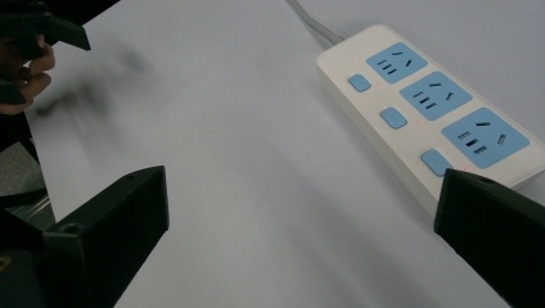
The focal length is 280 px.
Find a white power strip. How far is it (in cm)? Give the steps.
Position in the image: (432, 126)
Opposite edges: (381, 154), (465, 85)
Span in the image = sqrt((465 - 381)^2 + (154 - 85)^2) = 109 px
Actual span ≈ 7.4 cm
Distance from the camera = focal length * actual span / span in the image = 280 * 7.4 / 109 = 19.0 cm
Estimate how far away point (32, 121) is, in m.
0.37
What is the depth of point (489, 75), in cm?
22.1
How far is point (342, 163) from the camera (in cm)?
21.3
